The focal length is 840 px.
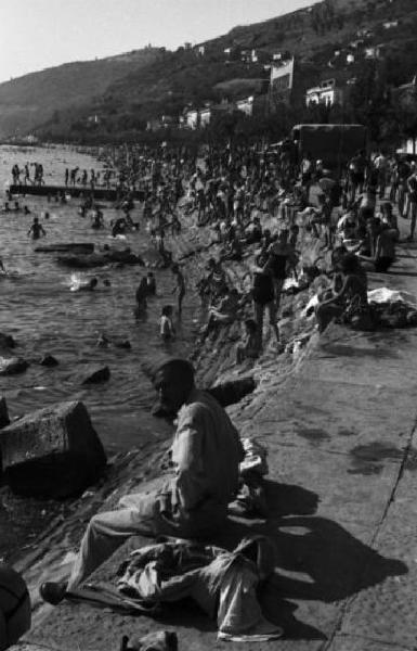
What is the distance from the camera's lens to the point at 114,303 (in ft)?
79.5

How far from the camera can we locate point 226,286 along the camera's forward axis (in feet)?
67.6

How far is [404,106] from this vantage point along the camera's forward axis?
44250 mm

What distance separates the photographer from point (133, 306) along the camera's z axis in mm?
23719

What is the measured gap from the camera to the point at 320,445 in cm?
724

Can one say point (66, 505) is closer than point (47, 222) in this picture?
Yes

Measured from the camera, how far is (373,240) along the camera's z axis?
622 inches

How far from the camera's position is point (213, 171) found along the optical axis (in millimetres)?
49469

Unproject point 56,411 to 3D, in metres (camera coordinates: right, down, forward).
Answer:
(-1.87, 1.06, 10.31)

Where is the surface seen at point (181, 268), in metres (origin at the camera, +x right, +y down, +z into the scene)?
(-1.00, -2.11, 31.00)

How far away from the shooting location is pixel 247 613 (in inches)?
175

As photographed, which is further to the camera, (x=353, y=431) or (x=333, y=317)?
(x=333, y=317)

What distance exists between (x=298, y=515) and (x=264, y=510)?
0.25 meters

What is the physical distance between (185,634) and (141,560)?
1.89ft

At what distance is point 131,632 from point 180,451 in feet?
3.57

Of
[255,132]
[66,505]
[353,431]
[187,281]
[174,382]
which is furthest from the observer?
[255,132]

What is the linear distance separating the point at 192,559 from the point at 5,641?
7.10 feet

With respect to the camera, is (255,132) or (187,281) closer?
(187,281)

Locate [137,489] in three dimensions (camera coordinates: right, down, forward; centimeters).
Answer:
(-61, 140, 715)

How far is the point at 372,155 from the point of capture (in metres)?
35.7

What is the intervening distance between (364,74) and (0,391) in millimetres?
47773

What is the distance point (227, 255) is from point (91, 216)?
73.8 feet

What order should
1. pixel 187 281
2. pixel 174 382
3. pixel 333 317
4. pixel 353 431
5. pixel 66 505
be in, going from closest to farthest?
pixel 174 382, pixel 353 431, pixel 66 505, pixel 333 317, pixel 187 281
